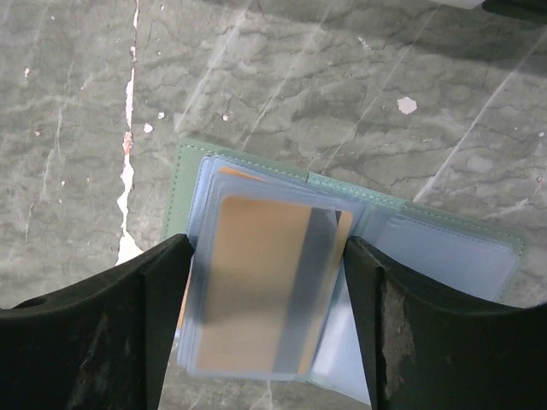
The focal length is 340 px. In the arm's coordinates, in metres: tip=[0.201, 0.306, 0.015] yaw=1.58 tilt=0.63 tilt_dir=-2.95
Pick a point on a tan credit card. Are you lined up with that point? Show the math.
Tan credit card: pixel (257, 283)
Spot straight below the gripper: (272, 240)
Gap right in the image ~ -0.004 m
Gap up in the image ~ -0.014 m
Image right, in the arm's axes = (cos(yaw), sin(yaw)) = (cos(1.58), sin(1.58)) = (-0.009, 1.000)
Image up, in the arm's axes = (-sin(yaw), cos(yaw)) = (-1.000, -0.009)
Move = gap right * image right + gap up * image up = -0.004 * (-0.009, 1.000) + (-0.014) * (-1.000, -0.009) = (0.014, -0.004) m
Goal = tip + move = (0.201, 0.306) + (0.014, -0.004) = (0.215, 0.302) m
Distance to move = sqrt(0.014**2 + (-0.004)**2) = 0.015 m
Lined up (within 0.02 m)? 0.015 < 0.02, so yes
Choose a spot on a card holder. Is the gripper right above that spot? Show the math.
Card holder: pixel (444, 248)
Spot straight below the gripper: (272, 240)
Gap right in the image ~ 0.076 m
Gap up in the image ~ -0.003 m
Image right, in the arm's axes = (cos(yaw), sin(yaw)) = (cos(1.58), sin(1.58)) = (-0.009, 1.000)
Image up, in the arm's axes = (-sin(yaw), cos(yaw)) = (-1.000, -0.009)
Move = gap right * image right + gap up * image up = 0.076 * (-0.009, 1.000) + (-0.003) * (-1.000, -0.009) = (0.002, 0.076) m
Goal = tip + move = (0.201, 0.306) + (0.002, 0.076) = (0.203, 0.382) m
Distance to move = sqrt(0.002**2 + 0.076**2) = 0.076 m
Lined up (within 0.02 m)? 0.076 >= 0.02, so no
